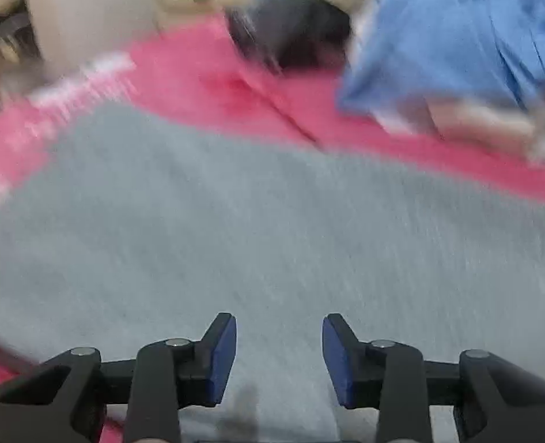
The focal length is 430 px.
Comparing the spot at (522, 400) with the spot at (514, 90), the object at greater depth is the spot at (514, 90).
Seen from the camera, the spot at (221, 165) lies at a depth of 30.8 cm.
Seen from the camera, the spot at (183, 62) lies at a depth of 63.8 cm.
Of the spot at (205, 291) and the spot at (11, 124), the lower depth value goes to the spot at (205, 291).
